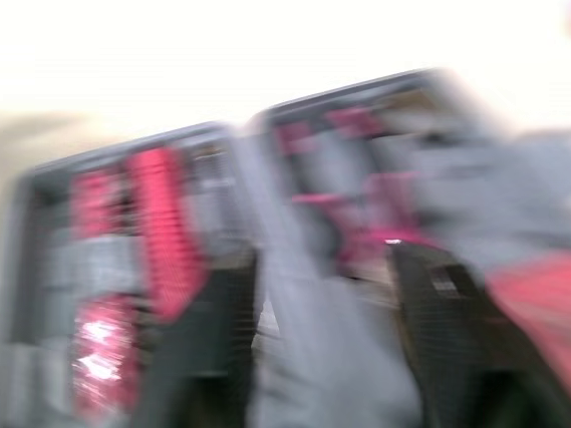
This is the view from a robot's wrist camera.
- What's the z-distance of pixel (14, 340) from the camera?
- 156 millimeters.
- Let me know the depth of pixel (39, 388).
- 144 millimeters.
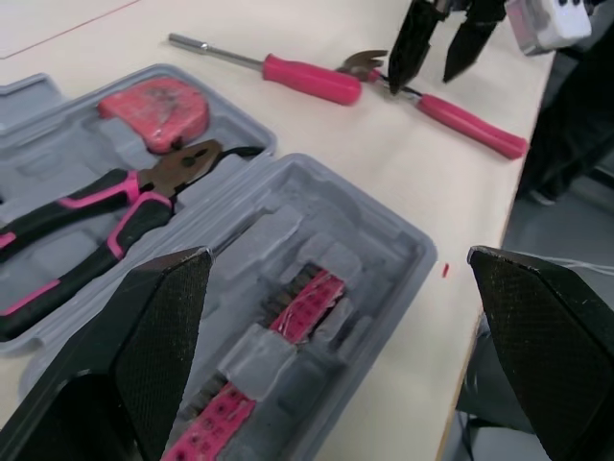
- What's the z-distance of pixel (140, 320) from the camera?
- 62 millimeters.
- Let me know the depth of pixel (398, 419).
- 199 millimeters.
